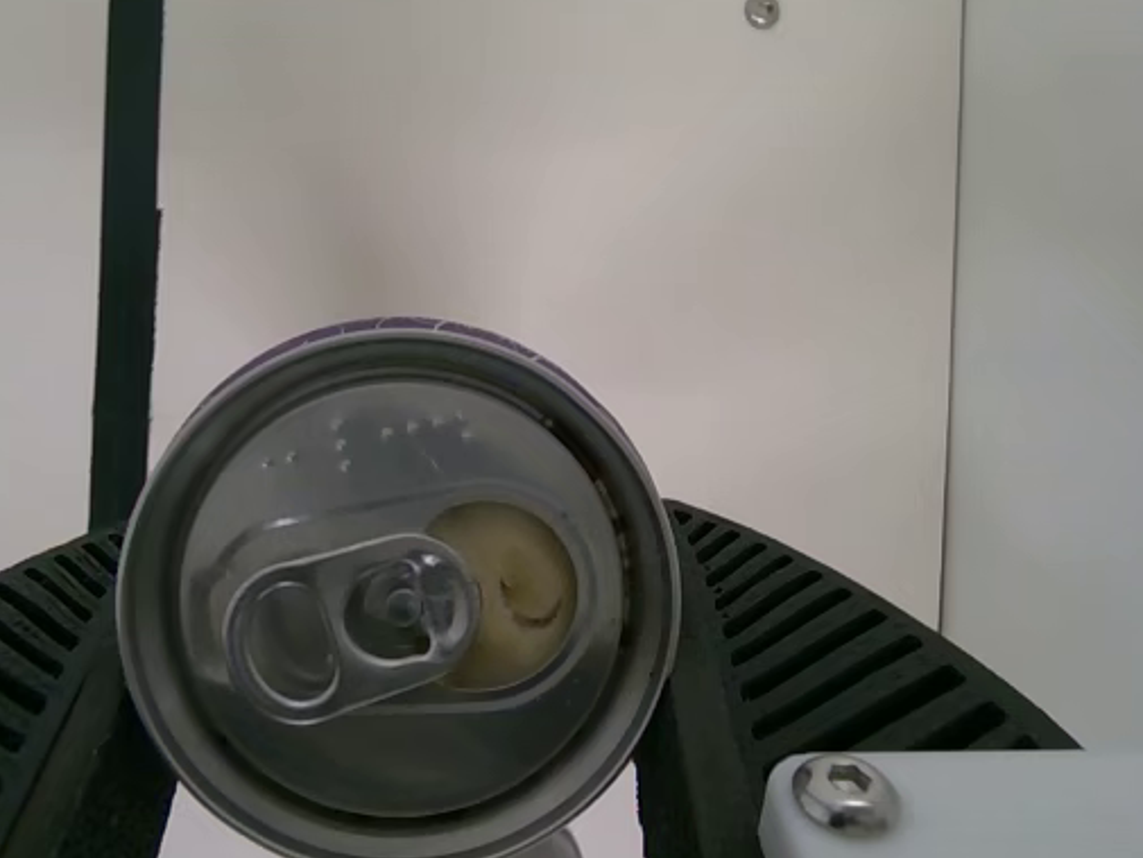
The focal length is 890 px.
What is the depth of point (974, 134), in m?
0.344
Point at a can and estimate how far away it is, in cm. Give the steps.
Position in the image: (392, 438)
Edge pixels: (274, 849), (524, 349)
Apparent size = √((524 − 274)² + (849 − 349)²) = 559 px
Actual size ≈ 5.4 cm
Distance = focal length × actual size / apparent size = 890 × 5.4 / 559 = 8.6 cm
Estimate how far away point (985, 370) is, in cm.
33.6
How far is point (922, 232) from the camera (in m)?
0.347
